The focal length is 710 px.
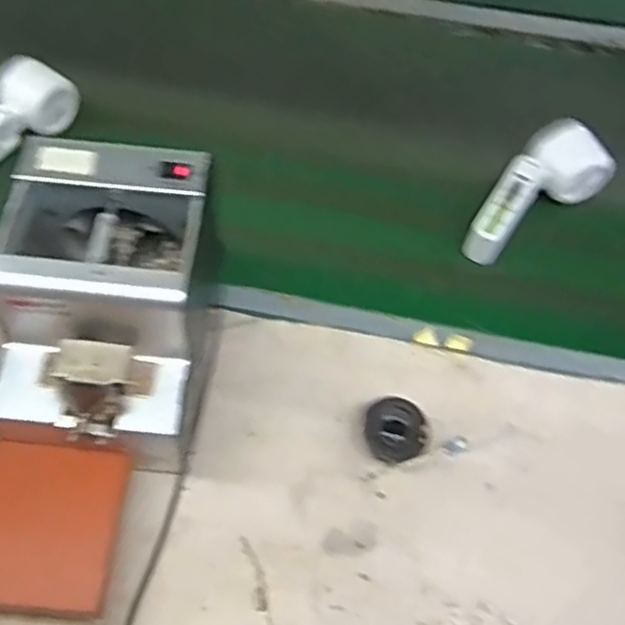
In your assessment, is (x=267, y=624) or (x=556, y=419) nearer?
(x=267, y=624)

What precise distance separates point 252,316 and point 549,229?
33.5 centimetres

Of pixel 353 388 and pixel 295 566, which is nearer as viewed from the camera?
pixel 295 566

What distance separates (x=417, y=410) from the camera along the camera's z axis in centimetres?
53.2

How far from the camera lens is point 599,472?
52.1 centimetres

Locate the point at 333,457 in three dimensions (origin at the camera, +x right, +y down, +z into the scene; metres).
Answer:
(0.015, 0.106, 0.523)

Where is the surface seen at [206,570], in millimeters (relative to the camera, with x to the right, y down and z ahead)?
(-71, 174, 476)

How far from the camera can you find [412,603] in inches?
18.80

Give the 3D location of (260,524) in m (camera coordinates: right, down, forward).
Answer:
(-0.037, 0.148, 0.495)

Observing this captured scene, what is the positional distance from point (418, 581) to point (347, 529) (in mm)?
57

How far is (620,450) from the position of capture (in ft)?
1.733

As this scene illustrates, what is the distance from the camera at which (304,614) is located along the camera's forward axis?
18.26 inches

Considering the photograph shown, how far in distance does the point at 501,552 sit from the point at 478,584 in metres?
0.028

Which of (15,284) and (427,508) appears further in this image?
(427,508)

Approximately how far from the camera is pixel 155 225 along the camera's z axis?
19.69 inches

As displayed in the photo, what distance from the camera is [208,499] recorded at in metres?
0.501

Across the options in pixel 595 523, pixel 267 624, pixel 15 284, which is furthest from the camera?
pixel 595 523

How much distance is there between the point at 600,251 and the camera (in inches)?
27.70

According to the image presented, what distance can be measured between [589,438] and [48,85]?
1.838 feet

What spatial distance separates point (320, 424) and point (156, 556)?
14.8 cm

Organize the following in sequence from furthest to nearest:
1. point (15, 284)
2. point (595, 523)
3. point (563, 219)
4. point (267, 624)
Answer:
point (563, 219), point (595, 523), point (267, 624), point (15, 284)

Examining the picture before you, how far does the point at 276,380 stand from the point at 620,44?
626 millimetres

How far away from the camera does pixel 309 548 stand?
1.602 ft
